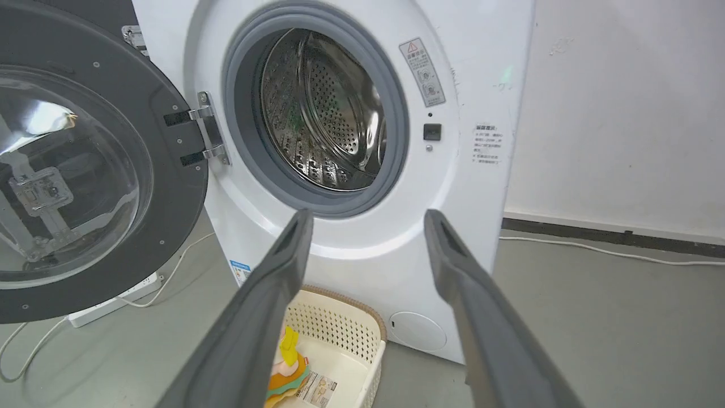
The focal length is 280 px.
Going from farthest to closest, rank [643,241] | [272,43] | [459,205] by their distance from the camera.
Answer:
[643,241]
[272,43]
[459,205]

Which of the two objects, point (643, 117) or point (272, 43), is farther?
point (643, 117)

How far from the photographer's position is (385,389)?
0.541m

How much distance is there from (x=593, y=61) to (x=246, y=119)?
79.2 cm

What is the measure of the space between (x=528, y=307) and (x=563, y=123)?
481 millimetres

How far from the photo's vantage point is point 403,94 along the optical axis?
361 millimetres

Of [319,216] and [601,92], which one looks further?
[601,92]

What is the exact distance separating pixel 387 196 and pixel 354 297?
0.245 metres

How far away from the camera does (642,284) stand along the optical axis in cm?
67.8

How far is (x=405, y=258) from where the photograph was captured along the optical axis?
462 mm

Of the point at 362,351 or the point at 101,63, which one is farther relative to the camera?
the point at 362,351

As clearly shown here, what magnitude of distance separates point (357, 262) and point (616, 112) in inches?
28.82

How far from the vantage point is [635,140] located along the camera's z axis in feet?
2.196

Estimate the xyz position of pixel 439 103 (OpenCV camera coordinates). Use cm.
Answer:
(9.7, -12.1, 34.3)

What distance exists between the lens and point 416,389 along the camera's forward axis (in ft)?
1.754

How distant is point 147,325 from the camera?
2.402ft

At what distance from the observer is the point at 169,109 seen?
0.455 meters

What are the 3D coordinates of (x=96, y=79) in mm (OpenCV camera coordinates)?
(-377, -174, 379)

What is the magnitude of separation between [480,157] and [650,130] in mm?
656

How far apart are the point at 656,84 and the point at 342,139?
2.550ft

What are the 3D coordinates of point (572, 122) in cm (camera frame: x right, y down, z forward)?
(55.0, -20.5, 70.8)

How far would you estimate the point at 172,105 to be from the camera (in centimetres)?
45.7

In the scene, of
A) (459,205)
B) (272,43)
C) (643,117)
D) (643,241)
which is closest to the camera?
(459,205)
